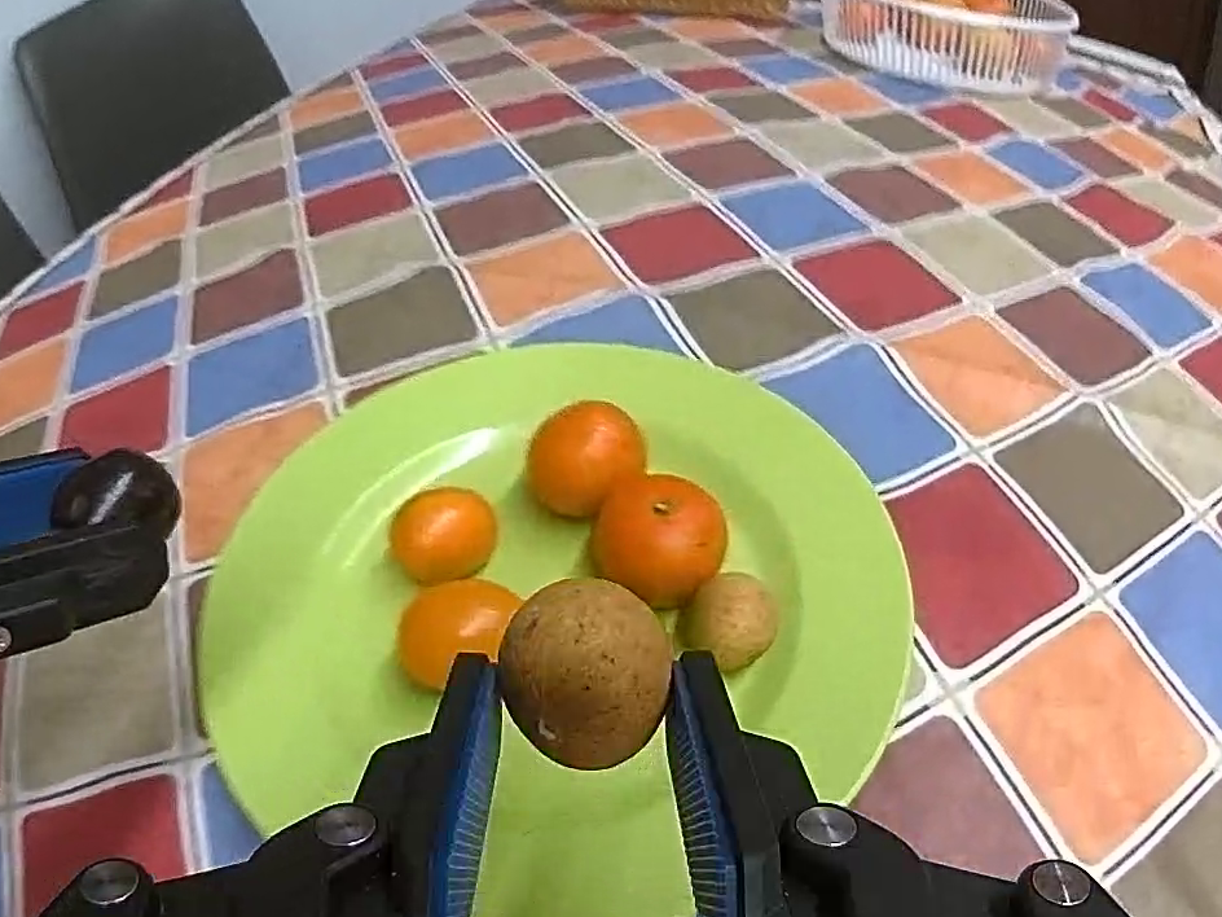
The brown round fruit at (581,652): how wide? Use centimeters. Round it. Answer: 3 cm
I'd like to know which is nearer the camera: the brown round fruit at (581,652) or the white basket. Answer: the brown round fruit
